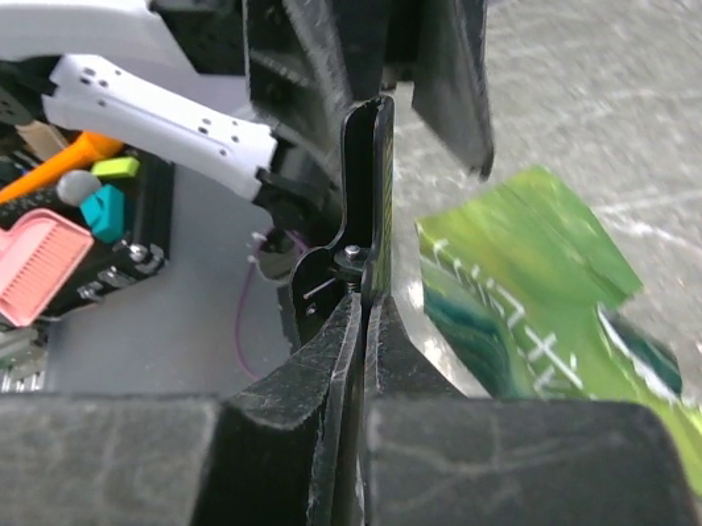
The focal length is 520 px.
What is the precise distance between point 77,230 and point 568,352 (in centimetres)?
67.0

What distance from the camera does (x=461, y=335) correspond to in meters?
0.386

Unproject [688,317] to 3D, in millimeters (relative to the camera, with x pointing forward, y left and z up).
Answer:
(425, -289, -47)

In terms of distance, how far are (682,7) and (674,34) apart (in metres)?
0.043

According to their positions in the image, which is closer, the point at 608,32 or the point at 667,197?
the point at 667,197

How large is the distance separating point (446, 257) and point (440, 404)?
0.987ft

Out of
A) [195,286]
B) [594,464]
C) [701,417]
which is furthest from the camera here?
[195,286]

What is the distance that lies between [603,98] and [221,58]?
42.8 cm

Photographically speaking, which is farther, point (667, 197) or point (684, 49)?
point (684, 49)

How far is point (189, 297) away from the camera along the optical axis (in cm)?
68.7

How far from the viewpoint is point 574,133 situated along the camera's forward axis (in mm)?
548

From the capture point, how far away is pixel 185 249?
730 mm

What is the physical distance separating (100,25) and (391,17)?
0.232 metres

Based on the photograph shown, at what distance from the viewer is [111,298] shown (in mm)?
752

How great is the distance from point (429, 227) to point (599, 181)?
0.272m

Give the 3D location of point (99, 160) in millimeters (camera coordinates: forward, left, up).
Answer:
(779, 368, 152)

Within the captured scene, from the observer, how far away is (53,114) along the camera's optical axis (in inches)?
18.05

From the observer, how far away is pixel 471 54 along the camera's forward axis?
18.3cm

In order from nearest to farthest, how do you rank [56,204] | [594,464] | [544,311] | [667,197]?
[594,464], [544,311], [667,197], [56,204]

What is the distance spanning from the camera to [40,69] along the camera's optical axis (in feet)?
1.417

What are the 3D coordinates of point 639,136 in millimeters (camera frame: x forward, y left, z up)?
(514, -301, 132)

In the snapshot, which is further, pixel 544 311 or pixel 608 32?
pixel 608 32

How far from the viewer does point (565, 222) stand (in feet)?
1.189
